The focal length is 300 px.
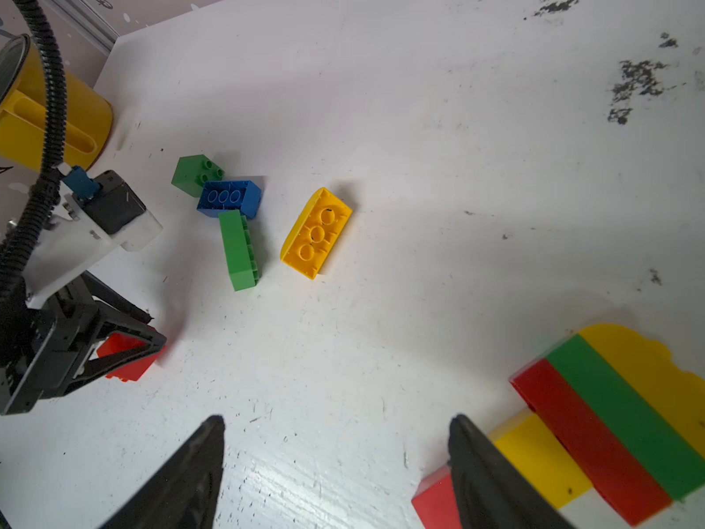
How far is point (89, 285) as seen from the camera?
232 mm

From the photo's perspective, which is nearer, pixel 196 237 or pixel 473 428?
pixel 473 428

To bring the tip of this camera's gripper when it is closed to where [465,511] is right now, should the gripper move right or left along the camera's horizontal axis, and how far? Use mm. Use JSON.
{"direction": "right", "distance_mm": 36}

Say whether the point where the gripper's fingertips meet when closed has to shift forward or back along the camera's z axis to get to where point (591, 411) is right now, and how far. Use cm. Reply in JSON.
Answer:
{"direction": "forward", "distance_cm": 4.8}

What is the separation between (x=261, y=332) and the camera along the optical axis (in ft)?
0.852

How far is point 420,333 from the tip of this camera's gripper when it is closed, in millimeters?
128

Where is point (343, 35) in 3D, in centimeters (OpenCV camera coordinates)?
(-1.0, -23.9, 32.9)

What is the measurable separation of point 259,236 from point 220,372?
0.406ft

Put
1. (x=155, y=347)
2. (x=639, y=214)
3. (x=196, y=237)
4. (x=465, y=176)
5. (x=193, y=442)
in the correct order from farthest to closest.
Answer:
1. (x=196, y=237)
2. (x=155, y=347)
3. (x=465, y=176)
4. (x=639, y=214)
5. (x=193, y=442)

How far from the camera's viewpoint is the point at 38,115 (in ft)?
1.207

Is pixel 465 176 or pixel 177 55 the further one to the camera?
pixel 177 55

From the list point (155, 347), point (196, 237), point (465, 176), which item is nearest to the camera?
point (465, 176)

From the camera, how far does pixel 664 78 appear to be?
20.2cm

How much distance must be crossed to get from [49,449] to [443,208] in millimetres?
484

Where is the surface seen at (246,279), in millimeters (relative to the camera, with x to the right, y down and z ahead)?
(-94, 12, 260)

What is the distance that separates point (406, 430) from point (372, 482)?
0.039 m

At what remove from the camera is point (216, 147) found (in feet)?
1.178

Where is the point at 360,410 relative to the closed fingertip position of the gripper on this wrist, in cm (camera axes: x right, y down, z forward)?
(1.0, 4.7, 11.6)

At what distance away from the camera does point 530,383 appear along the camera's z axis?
0.511 ft

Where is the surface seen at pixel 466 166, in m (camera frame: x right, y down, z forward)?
(0.087, -0.071, 0.234)

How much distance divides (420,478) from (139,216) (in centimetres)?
25.4

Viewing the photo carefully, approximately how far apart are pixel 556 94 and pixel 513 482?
250 mm

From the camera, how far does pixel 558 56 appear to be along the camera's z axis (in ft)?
0.760

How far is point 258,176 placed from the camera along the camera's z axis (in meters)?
0.317

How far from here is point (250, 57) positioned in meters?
0.385

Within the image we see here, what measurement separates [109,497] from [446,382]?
329 mm

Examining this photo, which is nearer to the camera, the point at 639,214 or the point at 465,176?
the point at 639,214
